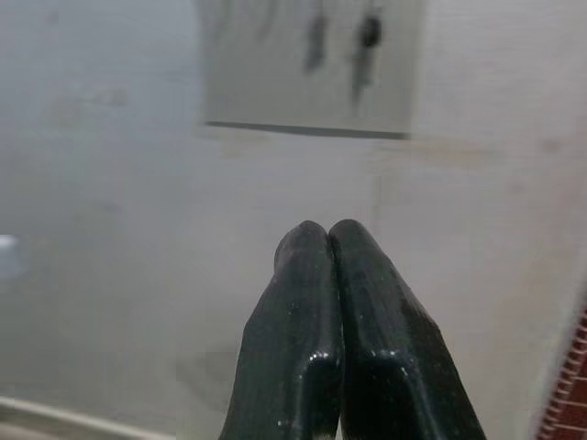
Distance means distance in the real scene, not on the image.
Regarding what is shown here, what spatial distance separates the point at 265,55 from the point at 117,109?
0.720 ft

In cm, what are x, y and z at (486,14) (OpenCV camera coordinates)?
(19.2, -19.9, 36.2)

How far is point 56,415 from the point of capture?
2.914ft

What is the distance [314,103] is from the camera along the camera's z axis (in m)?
0.428

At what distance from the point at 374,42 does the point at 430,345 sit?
390mm

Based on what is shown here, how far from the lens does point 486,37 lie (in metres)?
0.370

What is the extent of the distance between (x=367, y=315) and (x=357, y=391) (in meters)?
0.012

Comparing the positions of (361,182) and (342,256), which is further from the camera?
(361,182)

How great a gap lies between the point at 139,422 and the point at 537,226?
0.876 meters

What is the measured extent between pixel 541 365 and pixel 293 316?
62.4 centimetres

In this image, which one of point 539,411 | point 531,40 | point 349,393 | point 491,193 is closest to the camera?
point 349,393

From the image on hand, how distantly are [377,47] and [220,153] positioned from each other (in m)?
0.229

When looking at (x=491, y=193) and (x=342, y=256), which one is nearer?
(x=342, y=256)

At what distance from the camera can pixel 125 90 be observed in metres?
0.476

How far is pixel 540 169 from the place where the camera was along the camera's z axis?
41.6 cm

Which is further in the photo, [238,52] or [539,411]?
[539,411]

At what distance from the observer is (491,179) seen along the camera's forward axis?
431mm

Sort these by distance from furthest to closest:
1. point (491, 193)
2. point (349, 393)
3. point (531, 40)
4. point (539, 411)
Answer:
point (539, 411) → point (491, 193) → point (531, 40) → point (349, 393)

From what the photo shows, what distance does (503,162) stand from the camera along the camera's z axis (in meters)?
0.421

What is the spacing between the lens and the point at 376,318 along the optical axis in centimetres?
6.1

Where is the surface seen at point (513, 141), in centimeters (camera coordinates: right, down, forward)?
(24.6, -8.4, 40.9)

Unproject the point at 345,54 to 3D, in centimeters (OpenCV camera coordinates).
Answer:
(5.7, -17.4, 39.7)

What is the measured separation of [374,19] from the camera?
37.7cm
